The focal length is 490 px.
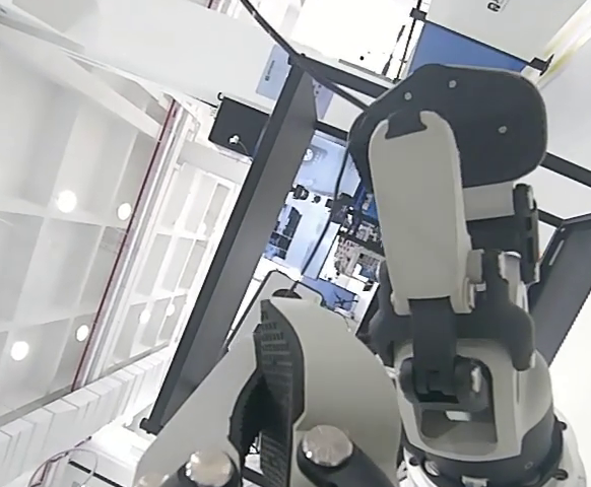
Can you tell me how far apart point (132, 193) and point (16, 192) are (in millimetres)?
1356

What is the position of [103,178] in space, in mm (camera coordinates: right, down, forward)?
(-1617, -517, 4095)

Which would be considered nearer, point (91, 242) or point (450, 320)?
point (450, 320)

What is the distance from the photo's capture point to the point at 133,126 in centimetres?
423.7

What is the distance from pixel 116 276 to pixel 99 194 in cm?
85.7

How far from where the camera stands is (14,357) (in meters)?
3.744

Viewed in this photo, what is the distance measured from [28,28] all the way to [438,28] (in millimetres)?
2466

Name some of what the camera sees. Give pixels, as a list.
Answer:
- zip tie (244, 10)

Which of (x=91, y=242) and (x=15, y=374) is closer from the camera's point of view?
(x=15, y=374)

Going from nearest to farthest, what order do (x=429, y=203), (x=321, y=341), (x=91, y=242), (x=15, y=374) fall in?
1. (x=321, y=341)
2. (x=429, y=203)
3. (x=15, y=374)
4. (x=91, y=242)

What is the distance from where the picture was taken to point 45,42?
111.34 inches

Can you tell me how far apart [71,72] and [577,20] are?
3.045 meters

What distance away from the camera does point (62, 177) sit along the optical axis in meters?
3.595

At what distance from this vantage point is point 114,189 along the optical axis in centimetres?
428.3

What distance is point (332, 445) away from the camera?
0.260ft

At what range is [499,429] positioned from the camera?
155mm

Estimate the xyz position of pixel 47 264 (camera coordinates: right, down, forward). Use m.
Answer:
(-1.972, 0.188, 3.779)

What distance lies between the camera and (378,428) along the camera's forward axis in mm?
90
